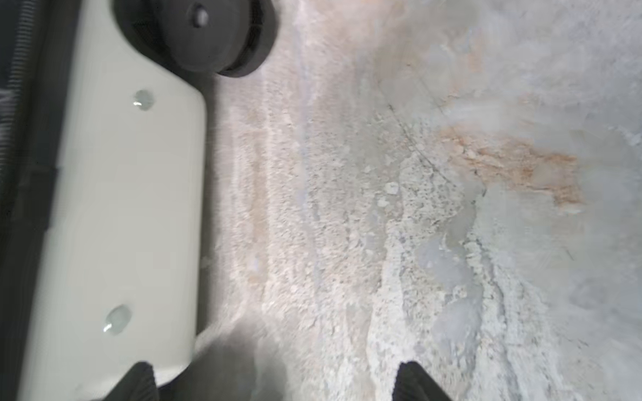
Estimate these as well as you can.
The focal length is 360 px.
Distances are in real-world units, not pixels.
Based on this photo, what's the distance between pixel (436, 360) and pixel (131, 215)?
Straight line: 0.146 m.
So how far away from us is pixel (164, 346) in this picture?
It's roughly 0.176 m from the lens.
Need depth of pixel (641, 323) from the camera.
Pixel (641, 323) sits about 0.140 m away.
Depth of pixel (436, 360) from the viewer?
I'd say 0.162 m.
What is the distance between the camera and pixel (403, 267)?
That's 0.172 m.
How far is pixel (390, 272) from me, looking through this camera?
Its depth is about 0.174 m.
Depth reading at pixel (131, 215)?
Depth: 0.163 m.
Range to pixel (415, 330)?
About 0.166 m.
